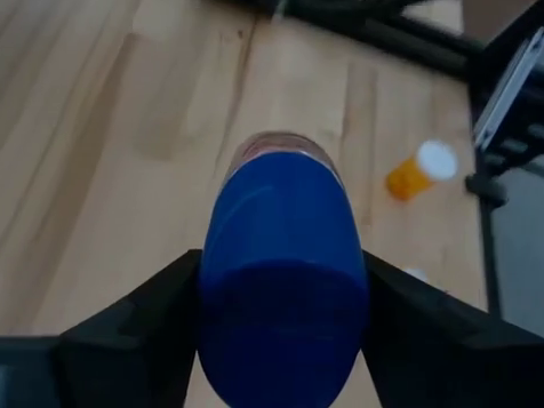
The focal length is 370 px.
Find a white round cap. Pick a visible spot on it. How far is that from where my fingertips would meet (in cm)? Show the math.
Where the fingertips would meet: pixel (279, 270), depth ≈ 11.0 cm
White round cap: pixel (437, 158), depth ≈ 39.2 cm
Ahead = object depth − fingertip depth = 39.2 − 11.0 = 28.2 cm
Right of the fingertips ≈ 19.4 cm
Down from the fingertips ≈ -7.0 cm
Distance = √(ahead² + right² + down²) = √(28.2² + 19.4² + (-7.0)²) = 34.9 cm
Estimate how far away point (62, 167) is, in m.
0.35
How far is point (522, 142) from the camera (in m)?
0.62
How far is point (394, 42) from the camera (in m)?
0.53
